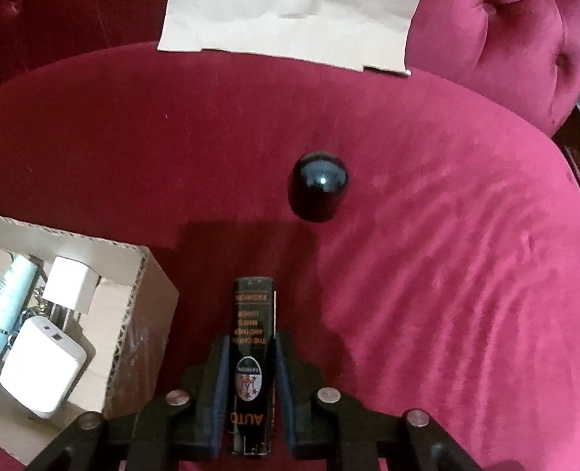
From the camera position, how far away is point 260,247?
19.4 cm

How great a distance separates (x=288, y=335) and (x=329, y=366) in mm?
74

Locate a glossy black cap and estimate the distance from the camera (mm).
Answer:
(320,187), 179 mm

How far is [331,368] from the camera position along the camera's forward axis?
0.551 ft

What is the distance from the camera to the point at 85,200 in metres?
0.19

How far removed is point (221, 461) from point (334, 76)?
0.36 meters

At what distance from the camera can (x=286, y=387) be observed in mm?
83

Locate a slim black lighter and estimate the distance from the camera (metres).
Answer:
(252, 344), 0.109 metres

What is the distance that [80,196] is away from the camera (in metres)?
0.19

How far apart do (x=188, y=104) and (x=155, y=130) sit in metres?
0.04

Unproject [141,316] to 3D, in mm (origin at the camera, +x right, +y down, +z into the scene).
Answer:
(-64, 35, 111)

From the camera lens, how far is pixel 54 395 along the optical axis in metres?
0.11

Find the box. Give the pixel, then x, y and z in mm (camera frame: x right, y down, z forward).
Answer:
(136, 311), at (-63, 30, 105)

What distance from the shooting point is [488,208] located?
0.793 ft

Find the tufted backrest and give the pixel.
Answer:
[506, 15]

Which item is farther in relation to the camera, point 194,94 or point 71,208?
point 194,94

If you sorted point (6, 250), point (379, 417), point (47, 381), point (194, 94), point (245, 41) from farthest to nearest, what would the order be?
point (245, 41)
point (194, 94)
point (6, 250)
point (47, 381)
point (379, 417)

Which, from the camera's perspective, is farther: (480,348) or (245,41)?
(245,41)

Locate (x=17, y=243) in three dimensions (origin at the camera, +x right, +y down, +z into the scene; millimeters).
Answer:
(-186, 0, 138)

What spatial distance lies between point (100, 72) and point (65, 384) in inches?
13.63

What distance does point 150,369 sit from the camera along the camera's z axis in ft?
0.42
